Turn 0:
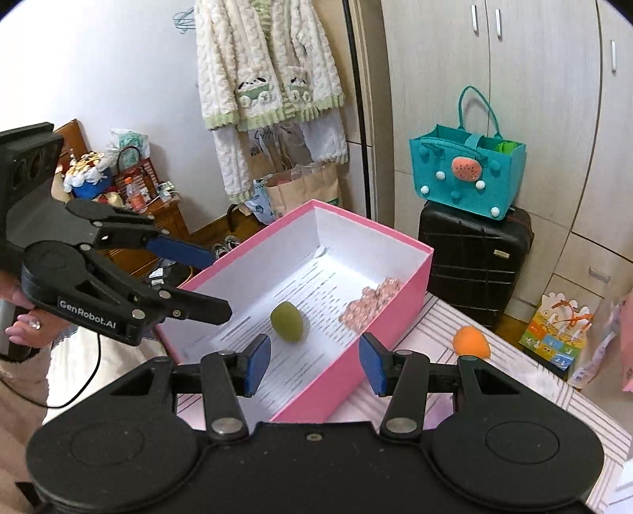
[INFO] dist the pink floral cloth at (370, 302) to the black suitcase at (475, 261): 600 mm
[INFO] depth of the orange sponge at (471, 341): 316 mm
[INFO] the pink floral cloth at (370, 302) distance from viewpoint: 368 mm
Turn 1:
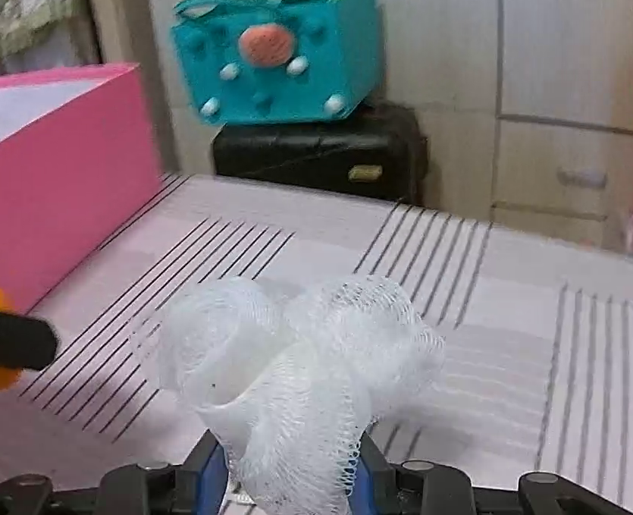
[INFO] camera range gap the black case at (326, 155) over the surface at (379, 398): 784 mm
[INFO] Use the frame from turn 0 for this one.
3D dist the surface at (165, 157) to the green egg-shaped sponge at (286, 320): 1407 mm
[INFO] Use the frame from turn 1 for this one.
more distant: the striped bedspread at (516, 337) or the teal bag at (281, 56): The teal bag
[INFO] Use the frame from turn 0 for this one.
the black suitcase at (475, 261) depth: 795 mm
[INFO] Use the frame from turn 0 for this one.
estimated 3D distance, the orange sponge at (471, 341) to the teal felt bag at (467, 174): 536 mm
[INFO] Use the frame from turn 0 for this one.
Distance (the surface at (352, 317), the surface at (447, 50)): 862 mm
